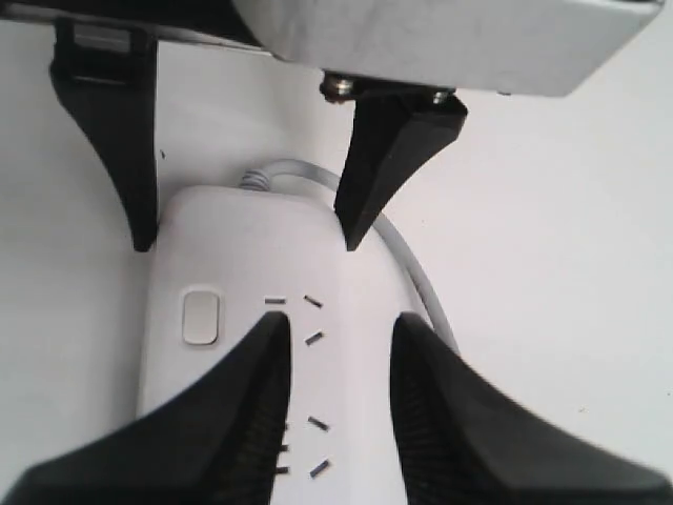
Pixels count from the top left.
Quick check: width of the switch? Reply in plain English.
Somewhere near 1.1 centimetres.
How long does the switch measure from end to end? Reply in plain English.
It measures roughly 1.7 centimetres.
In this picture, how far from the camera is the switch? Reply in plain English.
I'd estimate 17.2 centimetres.
